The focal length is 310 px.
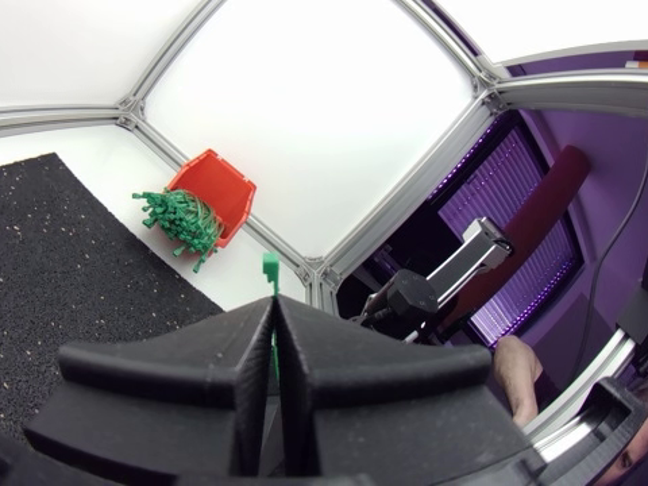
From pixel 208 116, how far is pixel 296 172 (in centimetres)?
27.5

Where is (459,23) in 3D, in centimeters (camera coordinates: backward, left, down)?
(-58.0, -37.7, -53.9)

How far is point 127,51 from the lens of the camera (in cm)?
48.5

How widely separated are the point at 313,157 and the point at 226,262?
1.171 ft

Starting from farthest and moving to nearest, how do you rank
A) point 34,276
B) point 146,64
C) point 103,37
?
point 146,64
point 103,37
point 34,276

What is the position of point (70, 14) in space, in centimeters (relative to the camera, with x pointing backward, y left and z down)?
(-25.6, 39.1, -37.0)

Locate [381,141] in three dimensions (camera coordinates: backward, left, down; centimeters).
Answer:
(-76.2, -15.6, -26.2)

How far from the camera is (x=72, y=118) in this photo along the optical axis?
0.425 m

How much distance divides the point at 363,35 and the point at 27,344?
87.9 centimetres

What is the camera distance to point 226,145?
0.736 meters

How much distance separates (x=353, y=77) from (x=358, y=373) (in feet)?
2.584

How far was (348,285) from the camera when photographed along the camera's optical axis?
1441mm

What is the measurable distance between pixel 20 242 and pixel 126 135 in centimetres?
51.4

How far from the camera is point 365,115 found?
734mm

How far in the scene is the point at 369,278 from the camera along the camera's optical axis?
1.519 meters

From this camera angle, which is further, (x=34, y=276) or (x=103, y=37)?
(x=103, y=37)

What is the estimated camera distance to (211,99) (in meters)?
0.686

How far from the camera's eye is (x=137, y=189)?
512 millimetres

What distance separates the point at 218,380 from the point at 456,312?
223.7cm

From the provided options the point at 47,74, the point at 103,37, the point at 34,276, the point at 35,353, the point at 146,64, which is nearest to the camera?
the point at 35,353

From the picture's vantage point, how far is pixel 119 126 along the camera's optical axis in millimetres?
623

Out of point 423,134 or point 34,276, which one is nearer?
point 34,276

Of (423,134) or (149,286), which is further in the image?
(423,134)
